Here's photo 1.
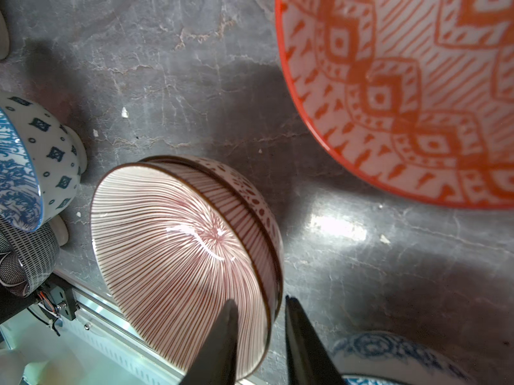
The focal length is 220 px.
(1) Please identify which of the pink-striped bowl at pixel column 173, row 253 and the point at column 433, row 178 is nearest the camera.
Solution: the point at column 433, row 178
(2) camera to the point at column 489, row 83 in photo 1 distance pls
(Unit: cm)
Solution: about 8.5 cm
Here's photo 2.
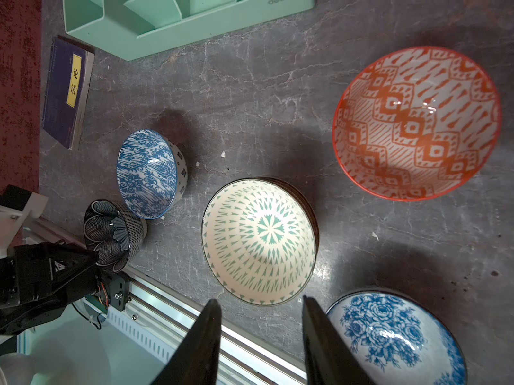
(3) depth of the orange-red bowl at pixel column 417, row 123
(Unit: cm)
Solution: about 21.2 cm
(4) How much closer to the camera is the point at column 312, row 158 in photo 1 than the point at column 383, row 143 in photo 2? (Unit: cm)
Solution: 9.1 cm
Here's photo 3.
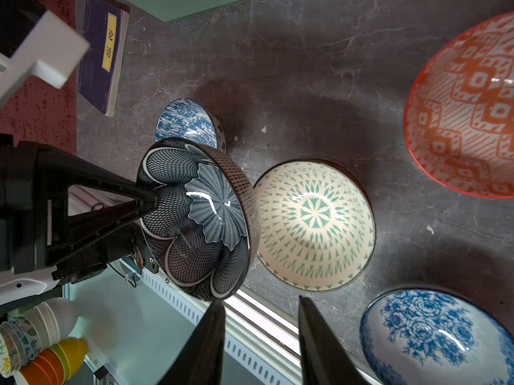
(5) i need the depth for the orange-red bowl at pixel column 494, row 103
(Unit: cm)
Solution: about 18.2 cm
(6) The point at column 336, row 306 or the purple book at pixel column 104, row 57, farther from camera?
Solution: the purple book at pixel column 104, row 57
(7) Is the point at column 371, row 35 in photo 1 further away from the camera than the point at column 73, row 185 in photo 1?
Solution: no
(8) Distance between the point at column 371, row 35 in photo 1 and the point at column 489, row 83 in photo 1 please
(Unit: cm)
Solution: about 4.9 cm
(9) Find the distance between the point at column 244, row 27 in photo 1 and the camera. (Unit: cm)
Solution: about 12.7 cm
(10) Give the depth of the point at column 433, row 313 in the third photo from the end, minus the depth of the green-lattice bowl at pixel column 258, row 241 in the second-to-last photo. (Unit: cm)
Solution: -11.9 cm
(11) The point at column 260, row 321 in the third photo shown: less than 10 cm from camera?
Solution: no
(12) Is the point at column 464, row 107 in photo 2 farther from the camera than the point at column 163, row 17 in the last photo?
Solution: no
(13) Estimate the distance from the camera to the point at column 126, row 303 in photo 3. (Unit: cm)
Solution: about 54.3 cm
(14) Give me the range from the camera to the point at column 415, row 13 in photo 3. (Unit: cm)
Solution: about 20.4 cm
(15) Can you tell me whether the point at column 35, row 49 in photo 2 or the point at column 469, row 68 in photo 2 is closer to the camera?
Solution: the point at column 469, row 68 in photo 2
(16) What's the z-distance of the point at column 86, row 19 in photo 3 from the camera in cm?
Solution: about 43.0 cm
